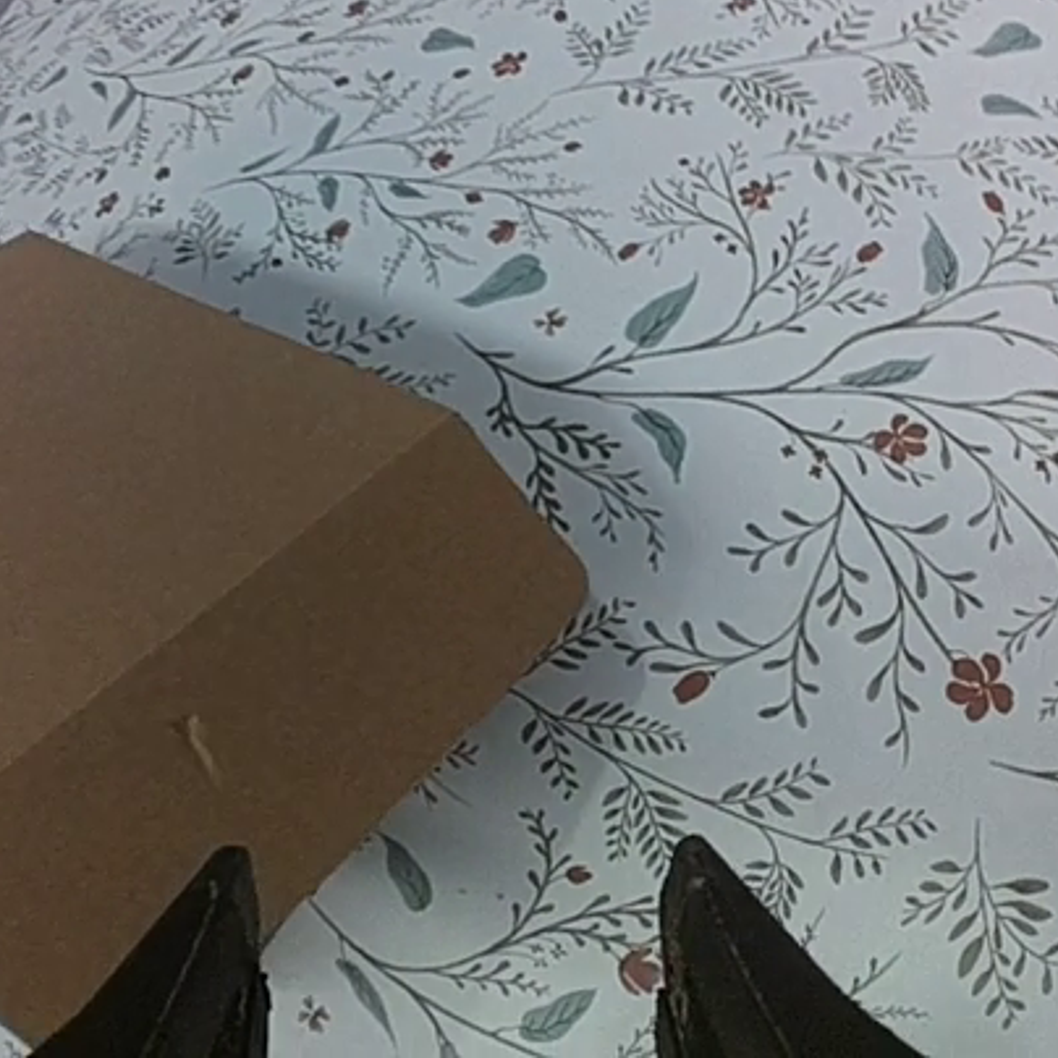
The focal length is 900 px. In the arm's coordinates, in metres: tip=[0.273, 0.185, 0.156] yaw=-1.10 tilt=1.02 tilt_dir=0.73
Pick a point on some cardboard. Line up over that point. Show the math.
Cardboard: at (66, 585)
Going straight down, the gripper lands at: (677, 881)
Error right in the picture: about -0.108 m
Error up in the picture: about 0.064 m
Picture right, in the arm's axes = (cos(yaw), sin(yaw)) = (cos(-1.10), sin(-1.10)) = (0.454, -0.891)
Picture up, in the arm's axes = (-sin(yaw), cos(yaw)) = (0.891, 0.454)
Move = error right * picture right + error up * picture up = -0.108 * (0.454, -0.891) + 0.064 * (0.891, 0.454) = (0.008, 0.125) m
Goal = tip + move = (0.273, 0.185) + (0.008, 0.125) = (0.281, 0.310) m
Length of the move = sqrt(0.008^2 + 0.125^2) = 0.125 m
Lined up before the move (within 0.02 m)? 0.125 >= 0.02, so no
